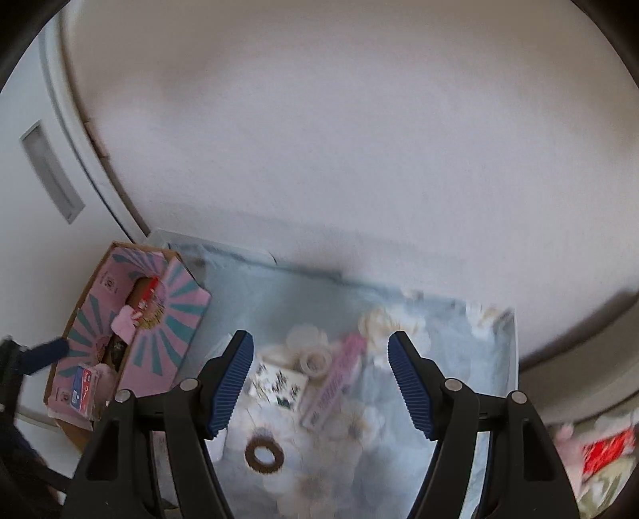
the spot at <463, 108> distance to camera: 134 millimeters
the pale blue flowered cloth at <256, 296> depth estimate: 356 millimeters
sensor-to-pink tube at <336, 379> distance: 276 millimeters
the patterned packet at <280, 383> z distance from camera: 284 millimeters
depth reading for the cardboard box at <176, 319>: 289 millimeters
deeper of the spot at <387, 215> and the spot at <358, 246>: the spot at <358, 246>
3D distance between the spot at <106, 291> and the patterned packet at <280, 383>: 333 millimeters
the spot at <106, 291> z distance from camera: 305 millimeters
